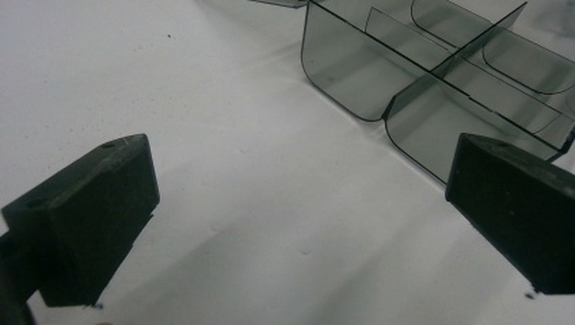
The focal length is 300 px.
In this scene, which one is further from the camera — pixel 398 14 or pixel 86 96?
pixel 398 14

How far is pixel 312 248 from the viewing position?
4.59 inches

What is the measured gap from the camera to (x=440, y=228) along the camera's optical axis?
5.11 inches

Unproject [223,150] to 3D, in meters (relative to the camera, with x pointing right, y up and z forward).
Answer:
(-0.030, 0.006, 0.138)

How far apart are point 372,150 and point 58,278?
13.3 cm

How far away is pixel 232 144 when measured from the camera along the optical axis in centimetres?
14.2

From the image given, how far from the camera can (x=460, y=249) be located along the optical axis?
12.5 cm

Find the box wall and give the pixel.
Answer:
[353, 67]

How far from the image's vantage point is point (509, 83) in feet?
0.655

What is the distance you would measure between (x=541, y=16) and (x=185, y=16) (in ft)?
1.023

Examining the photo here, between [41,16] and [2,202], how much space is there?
0.437 feet

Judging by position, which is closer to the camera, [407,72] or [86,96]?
[407,72]

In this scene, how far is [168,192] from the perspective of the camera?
0.402 feet

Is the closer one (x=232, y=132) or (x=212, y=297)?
(x=212, y=297)

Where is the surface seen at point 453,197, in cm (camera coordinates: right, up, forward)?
(4.2, -0.9, 7.4)

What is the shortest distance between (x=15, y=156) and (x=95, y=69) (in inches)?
2.41

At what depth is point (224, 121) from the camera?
0.149 meters

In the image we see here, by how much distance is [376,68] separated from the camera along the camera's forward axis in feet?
0.441
